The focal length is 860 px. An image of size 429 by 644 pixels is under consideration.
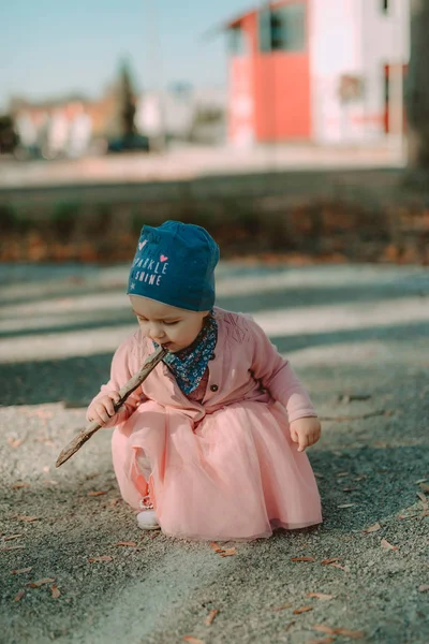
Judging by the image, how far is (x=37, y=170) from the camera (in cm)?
3114

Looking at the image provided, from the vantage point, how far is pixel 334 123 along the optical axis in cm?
3659

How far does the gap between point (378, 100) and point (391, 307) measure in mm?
30457

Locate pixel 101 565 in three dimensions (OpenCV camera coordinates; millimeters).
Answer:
(-325, 698, 2463)

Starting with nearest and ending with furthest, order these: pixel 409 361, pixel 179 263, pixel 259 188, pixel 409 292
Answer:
pixel 179 263, pixel 409 361, pixel 409 292, pixel 259 188

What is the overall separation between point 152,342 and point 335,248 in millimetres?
6342

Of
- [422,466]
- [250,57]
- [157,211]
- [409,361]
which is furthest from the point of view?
[250,57]

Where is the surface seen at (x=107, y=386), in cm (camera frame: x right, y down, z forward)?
(-33, 20, 269)

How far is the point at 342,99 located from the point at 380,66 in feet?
7.12

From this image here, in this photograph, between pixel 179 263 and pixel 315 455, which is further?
pixel 315 455

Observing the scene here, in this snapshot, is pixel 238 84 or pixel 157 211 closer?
pixel 157 211

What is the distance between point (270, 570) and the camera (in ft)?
7.84

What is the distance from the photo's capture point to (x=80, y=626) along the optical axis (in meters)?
2.13

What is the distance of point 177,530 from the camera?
257cm

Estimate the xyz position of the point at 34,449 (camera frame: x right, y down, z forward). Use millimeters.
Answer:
(-730, 517, 3482)

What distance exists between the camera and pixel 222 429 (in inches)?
102

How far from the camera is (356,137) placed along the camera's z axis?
116ft

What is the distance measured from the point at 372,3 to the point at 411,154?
24193mm

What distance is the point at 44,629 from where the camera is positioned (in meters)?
2.12

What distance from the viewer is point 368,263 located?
26.6ft

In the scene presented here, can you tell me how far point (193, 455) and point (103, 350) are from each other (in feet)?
8.66

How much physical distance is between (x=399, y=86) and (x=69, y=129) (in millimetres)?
23952

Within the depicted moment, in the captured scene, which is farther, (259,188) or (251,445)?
(259,188)
